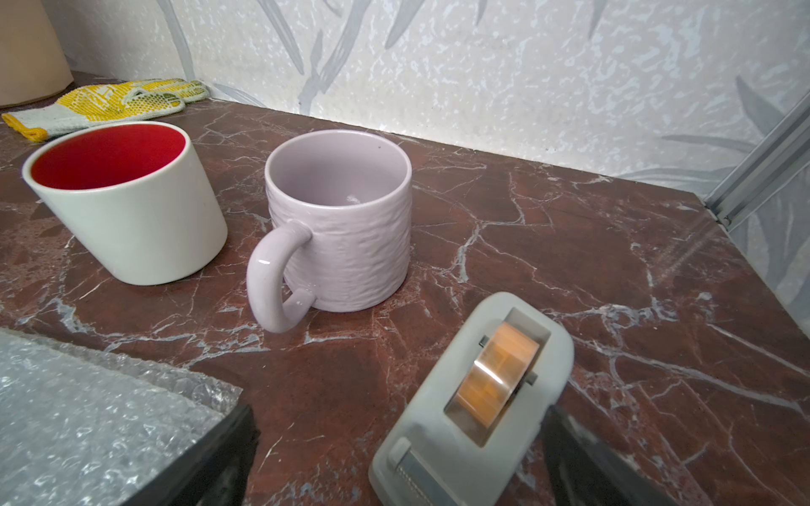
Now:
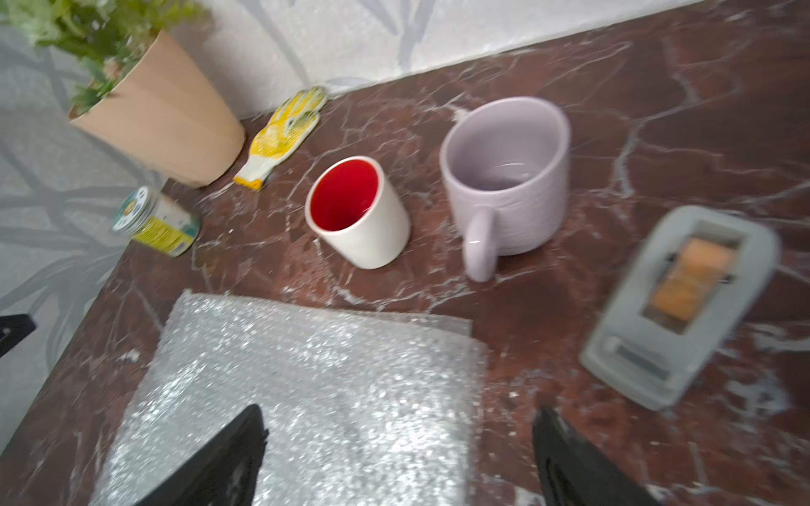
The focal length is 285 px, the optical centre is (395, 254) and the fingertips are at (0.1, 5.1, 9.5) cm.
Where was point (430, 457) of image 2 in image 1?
out of view
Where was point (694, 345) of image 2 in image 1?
[493, 465]
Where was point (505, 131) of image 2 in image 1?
[358, 168]
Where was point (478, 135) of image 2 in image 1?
[328, 161]
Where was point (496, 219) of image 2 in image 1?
[308, 246]
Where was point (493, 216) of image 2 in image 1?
[303, 237]
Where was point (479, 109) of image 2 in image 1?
[335, 131]
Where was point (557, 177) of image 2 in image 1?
[391, 220]
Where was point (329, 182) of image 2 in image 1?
[107, 137]
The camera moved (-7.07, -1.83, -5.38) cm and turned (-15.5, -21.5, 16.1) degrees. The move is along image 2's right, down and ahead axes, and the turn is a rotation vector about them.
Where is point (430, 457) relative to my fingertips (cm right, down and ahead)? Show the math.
In image 1: out of view, so can't triangulate
Depth by eye ≈ 22.6 cm
Right of the camera ≈ 2.8 cm
Down from the camera ≈ 15.0 cm
Offset = (right, down, depth) − fingertips = (2.8, 15.0, 22.6) − (0.1, 5.1, 9.5) = (2.7, 9.9, 13.1) cm
If I closed now, would that point be between the fingertips? no
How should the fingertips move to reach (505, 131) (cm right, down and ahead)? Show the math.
In image 1: (358, 168)
Lens distortion: small
Corrected for the turn = (358, 168) rotated by (15.5, 21.5, -16.1) degrees = (430, 74)
Parallax in x = 430 − 505 = -75 px
Pixels from centre = 430 − 395 = 35 px
Depth = (focal length × move right − pixels from centre × move ahead) ÷ parallax = (285 × (-7.07) − 35 × (-5.38)) ÷ (-75) = (-2014.95 − (-188.3)) ÷ (-75) = -1826.65 ÷ (-75) = 24.4 cm
Right of the camera ≈ 9.4 cm
Down from the camera ≈ -9.9 cm
Offset = (right, down, depth) − fingertips = (9.4, -9.9, 24.4) − (0.1, 5.1, 9.5) = (9.3, -15.0, 14.9) cm
If I closed now, would that point be between the fingertips? no
